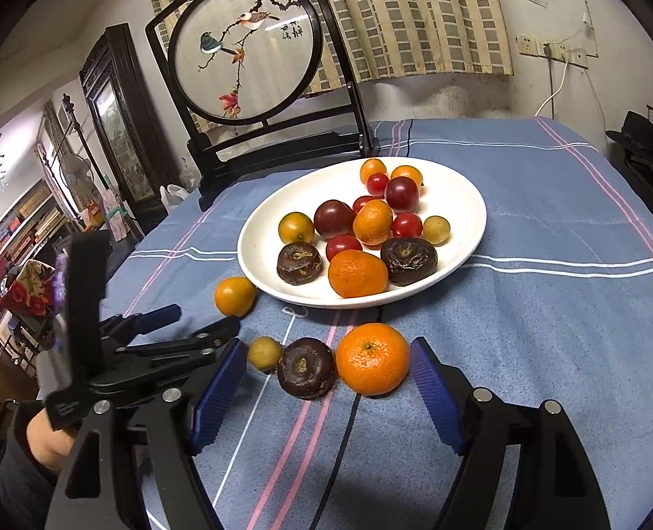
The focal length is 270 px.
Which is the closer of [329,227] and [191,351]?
[191,351]

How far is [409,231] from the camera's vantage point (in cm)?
22.6

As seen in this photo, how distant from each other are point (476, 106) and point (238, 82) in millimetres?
893

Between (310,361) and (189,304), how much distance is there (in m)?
0.186

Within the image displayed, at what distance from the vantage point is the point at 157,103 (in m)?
1.150

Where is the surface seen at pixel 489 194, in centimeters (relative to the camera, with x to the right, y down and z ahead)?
(19.5, -8.6, 26.9)

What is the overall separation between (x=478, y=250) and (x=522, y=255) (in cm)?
4.4

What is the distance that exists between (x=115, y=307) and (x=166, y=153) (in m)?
1.427

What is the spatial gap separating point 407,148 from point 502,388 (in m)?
0.414

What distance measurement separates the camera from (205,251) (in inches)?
14.09

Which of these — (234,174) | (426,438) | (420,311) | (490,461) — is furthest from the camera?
(234,174)

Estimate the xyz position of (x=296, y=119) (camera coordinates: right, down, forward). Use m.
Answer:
(-0.052, -0.248, 0.404)

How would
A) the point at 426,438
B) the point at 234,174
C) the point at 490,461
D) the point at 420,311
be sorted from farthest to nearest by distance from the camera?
the point at 234,174
the point at 420,311
the point at 426,438
the point at 490,461

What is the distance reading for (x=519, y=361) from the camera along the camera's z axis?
0.131m

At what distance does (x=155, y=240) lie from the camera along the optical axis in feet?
1.493

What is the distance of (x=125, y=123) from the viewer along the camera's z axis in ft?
3.448

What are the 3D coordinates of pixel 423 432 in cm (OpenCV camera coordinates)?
(5.6, 9.7, 12.5)

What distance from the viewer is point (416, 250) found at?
0.197 meters

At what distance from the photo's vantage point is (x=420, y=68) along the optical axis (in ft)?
2.315

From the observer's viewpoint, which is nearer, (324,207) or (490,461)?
(490,461)

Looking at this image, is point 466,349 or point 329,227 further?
point 329,227

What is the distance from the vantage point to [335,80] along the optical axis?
0.775m

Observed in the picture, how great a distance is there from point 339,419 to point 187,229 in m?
0.427
